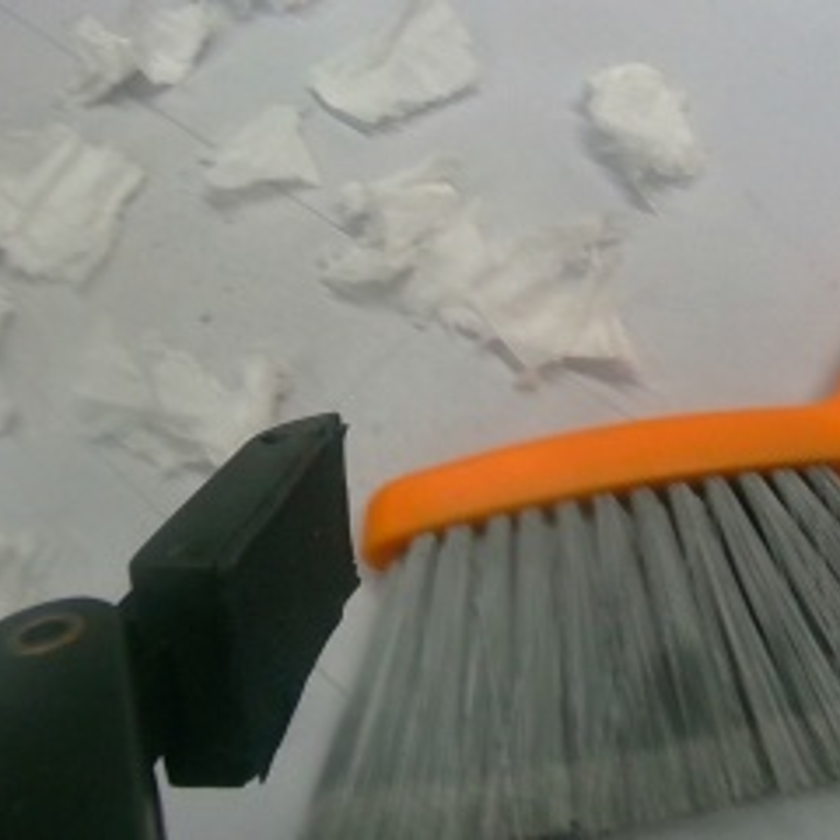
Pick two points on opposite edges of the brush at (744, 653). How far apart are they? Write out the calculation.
Real span ≈ 7.7 cm
Opposite edges: (629, 426), (811, 785)
Apparent span = √((811 - 629)² + (785 - 426)²) = 402 px
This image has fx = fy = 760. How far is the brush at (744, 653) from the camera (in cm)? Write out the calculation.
Depth = focal length × real span / apparent span = 760 × 7.7 / 402 = 14.6 cm
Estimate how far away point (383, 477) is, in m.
0.18
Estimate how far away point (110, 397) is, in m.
0.20
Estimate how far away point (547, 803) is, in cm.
13.8
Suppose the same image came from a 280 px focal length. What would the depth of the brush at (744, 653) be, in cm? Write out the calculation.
Depth = focal length × real span / apparent span = 280 × 7.7 / 402 = 5.4 cm
